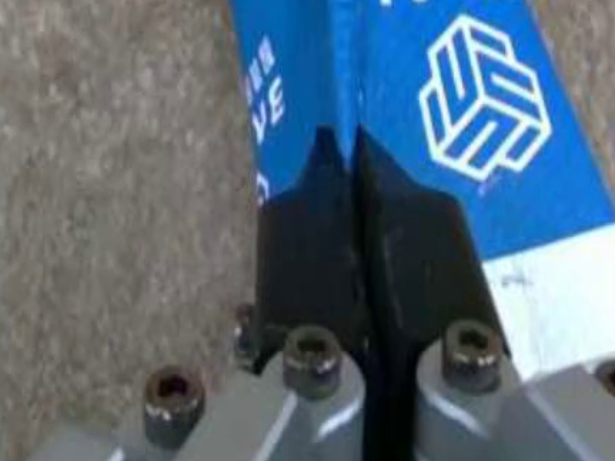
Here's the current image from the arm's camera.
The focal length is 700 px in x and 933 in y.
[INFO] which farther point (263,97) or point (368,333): point (263,97)
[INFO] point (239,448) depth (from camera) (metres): 0.08
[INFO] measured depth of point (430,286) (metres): 0.11
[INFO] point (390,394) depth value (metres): 0.10
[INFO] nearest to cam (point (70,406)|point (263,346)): point (263,346)
